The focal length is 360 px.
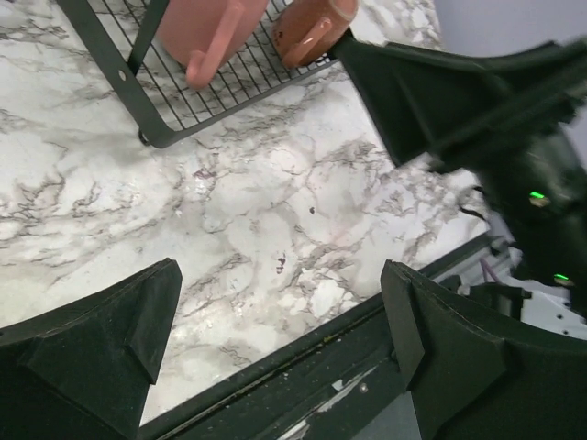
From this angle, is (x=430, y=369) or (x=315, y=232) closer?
(x=430, y=369)

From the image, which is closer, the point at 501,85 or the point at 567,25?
the point at 501,85

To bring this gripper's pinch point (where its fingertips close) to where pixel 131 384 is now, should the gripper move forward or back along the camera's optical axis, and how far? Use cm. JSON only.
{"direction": "back", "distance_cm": 4.1}

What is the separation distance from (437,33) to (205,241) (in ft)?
2.126

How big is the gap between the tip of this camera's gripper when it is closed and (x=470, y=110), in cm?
13.2

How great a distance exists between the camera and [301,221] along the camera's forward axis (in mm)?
449

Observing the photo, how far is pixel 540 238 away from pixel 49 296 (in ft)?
1.190

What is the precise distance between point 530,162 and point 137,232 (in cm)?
31.4

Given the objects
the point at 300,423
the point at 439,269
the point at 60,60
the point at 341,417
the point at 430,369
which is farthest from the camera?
the point at 439,269

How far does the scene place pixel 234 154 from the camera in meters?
0.403

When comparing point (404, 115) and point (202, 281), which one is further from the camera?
point (202, 281)

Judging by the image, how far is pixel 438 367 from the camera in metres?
0.097

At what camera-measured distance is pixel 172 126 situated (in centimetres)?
36.4

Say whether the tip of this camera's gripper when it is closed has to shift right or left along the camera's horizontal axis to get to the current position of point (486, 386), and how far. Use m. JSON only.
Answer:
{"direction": "right", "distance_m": 0.045}

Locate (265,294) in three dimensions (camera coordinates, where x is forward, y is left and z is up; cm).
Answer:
(40.6, 3.5, -7.9)

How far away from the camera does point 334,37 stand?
38.2 cm

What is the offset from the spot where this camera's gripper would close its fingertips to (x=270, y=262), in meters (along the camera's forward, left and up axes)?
(0.266, 0.024, -0.025)

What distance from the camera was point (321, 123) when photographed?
0.490 m

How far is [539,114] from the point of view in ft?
0.616

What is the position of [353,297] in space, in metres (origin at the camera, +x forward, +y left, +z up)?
(0.487, -0.077, -0.099)

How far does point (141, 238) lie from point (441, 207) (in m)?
0.509

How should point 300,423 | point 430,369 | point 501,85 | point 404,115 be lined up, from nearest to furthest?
point 430,369, point 501,85, point 404,115, point 300,423

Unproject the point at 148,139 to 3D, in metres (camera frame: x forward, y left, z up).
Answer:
(0.329, 0.136, 0.078)

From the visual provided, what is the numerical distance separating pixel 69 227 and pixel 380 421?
0.444 m

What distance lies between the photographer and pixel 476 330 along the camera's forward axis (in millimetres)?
78

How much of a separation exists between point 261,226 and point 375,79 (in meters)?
0.240

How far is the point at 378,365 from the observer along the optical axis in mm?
495
